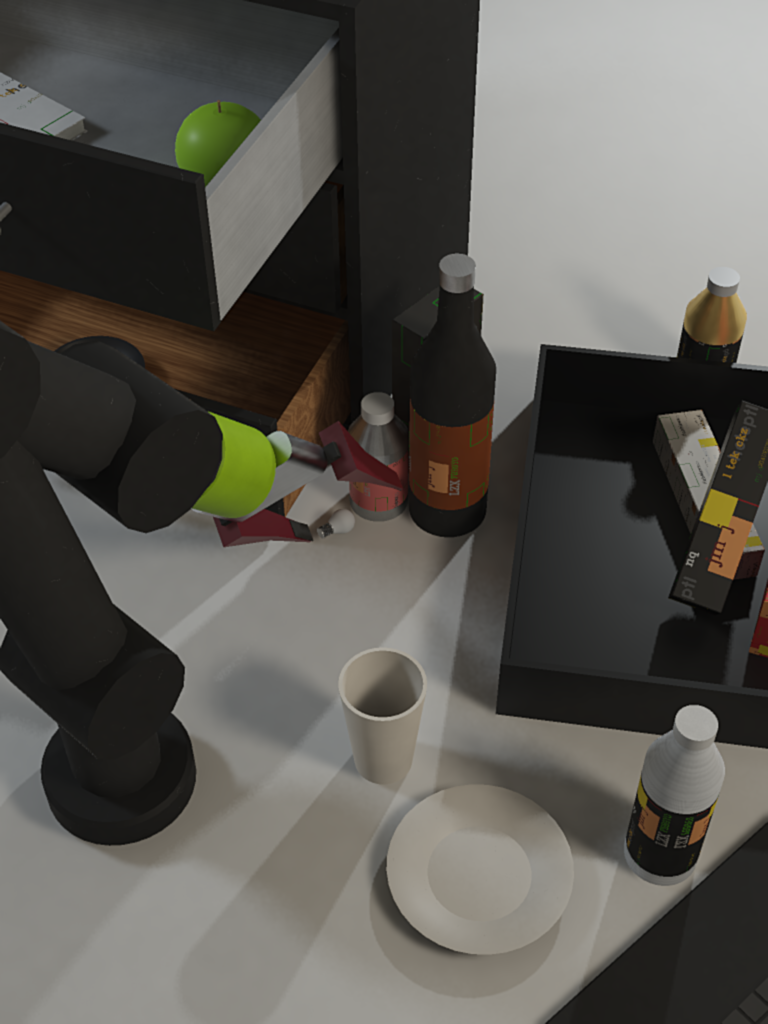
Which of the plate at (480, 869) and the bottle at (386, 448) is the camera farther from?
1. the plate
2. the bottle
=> 2
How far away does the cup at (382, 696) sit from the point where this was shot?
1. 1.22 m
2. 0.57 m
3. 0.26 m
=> 1
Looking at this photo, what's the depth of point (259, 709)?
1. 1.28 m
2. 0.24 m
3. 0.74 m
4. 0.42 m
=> 1
